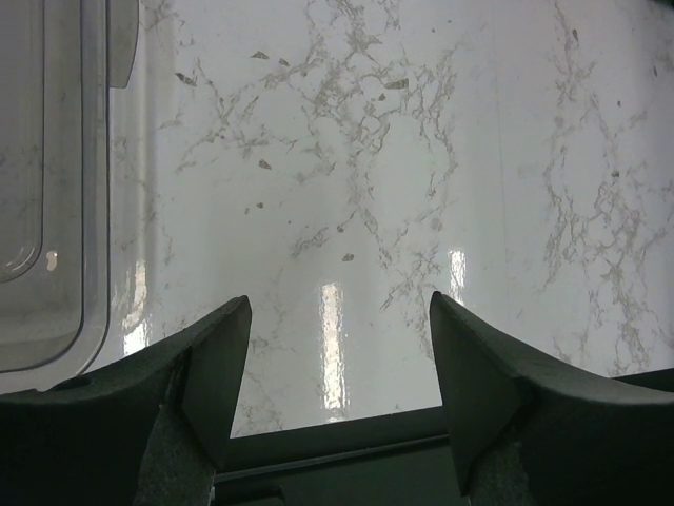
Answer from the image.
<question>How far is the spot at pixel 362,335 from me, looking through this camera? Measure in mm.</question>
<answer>The camera is 359 mm from the spot at pixel 362,335.</answer>
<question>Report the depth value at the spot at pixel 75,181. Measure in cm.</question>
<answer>Roughly 29.3 cm from the viewpoint.</answer>
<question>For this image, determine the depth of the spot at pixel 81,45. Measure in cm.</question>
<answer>I'd estimate 29.7 cm.</answer>
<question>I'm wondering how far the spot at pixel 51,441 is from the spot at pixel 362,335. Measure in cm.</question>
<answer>31.7 cm or so.</answer>
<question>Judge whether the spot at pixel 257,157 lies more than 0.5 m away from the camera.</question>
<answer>Nope</answer>
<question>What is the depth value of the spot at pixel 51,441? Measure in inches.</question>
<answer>Somewhere near 1.9 in.</answer>
